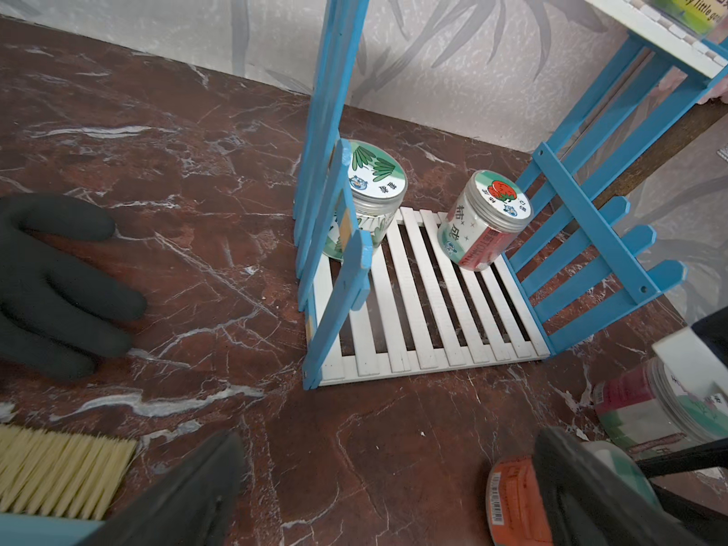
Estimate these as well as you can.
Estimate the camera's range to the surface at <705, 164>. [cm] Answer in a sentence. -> From where the picture was taken, the surface at <705, 164> is about 54.7 cm away.
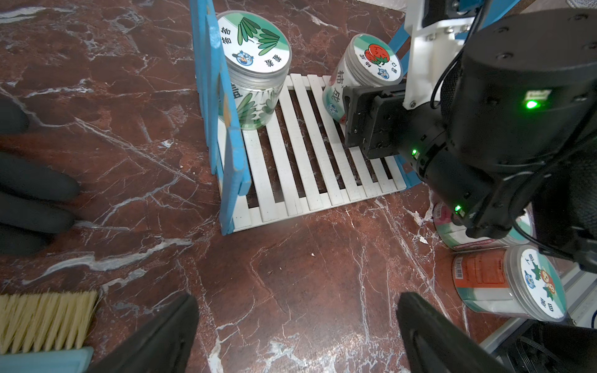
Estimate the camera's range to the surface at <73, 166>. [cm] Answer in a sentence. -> From where the picture was taken, the surface at <73, 166> is about 21.2 cm away.
